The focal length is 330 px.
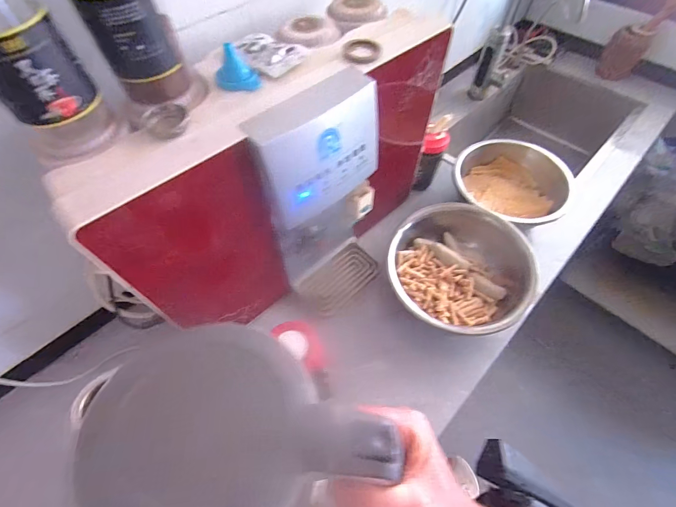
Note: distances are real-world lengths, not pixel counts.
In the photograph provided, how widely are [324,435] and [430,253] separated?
0.555 metres

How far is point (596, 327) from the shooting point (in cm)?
152.7

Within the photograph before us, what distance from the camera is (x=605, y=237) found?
1.291m

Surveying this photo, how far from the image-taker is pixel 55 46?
0.304 meters

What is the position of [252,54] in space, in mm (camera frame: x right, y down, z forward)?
(-115, -267, 445)

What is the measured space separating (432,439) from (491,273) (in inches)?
21.04

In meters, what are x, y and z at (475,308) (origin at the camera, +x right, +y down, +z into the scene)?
(0.267, 0.107, 0.643)

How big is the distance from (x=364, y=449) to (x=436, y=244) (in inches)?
22.34

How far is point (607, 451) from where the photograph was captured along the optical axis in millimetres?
1613

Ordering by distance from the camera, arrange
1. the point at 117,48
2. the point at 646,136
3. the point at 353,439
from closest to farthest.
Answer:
the point at 353,439 < the point at 117,48 < the point at 646,136

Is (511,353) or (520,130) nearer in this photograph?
(520,130)

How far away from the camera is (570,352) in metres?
1.599

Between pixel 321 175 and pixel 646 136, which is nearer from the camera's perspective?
pixel 321 175

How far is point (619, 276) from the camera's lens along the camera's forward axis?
4.321ft

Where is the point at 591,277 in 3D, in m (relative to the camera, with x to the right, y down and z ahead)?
(1.082, 0.101, 1.414)

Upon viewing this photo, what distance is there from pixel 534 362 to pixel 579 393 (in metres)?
0.271

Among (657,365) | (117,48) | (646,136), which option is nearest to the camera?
(117,48)

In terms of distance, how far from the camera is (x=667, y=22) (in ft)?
3.906

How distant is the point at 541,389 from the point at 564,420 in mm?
209

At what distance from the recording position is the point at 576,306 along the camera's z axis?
1.535 metres

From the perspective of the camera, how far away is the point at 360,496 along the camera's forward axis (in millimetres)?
191

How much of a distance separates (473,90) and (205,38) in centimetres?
93.5

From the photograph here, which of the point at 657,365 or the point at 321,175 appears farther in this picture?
the point at 657,365
